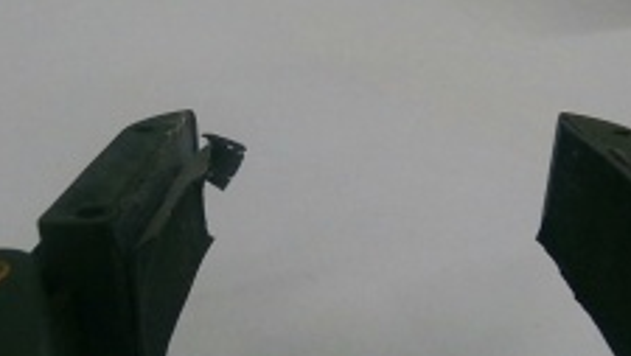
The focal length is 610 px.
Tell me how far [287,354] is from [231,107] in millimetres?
98

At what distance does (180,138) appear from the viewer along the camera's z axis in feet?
0.335

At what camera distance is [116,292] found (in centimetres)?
7.7

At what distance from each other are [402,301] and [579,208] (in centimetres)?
6.8

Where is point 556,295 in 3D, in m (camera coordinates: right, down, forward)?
(0.066, 0.032, 0.161)

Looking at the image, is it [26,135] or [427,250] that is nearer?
[427,250]

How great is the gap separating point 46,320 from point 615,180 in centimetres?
7.8

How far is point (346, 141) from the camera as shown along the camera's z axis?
20.3cm

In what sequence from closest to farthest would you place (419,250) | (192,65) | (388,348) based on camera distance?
(388,348)
(419,250)
(192,65)

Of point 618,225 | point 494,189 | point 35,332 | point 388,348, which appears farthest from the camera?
point 494,189

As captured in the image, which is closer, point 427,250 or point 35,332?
point 35,332

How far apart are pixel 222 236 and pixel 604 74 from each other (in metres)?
0.173

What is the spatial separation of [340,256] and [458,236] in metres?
0.036

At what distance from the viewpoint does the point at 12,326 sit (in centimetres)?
6.5

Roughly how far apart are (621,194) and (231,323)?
9.6 centimetres

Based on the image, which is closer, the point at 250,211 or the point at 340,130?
the point at 250,211

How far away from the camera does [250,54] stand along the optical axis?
239 millimetres

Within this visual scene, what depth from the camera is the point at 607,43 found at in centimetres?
26.4

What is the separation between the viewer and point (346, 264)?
0.165 meters

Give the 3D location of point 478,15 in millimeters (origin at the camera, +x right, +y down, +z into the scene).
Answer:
(74, -74, 275)

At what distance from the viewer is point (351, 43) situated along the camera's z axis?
0.249 m

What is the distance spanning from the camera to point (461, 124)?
0.214 m

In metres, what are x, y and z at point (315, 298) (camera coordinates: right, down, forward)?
(0.000, 0.031, 0.156)
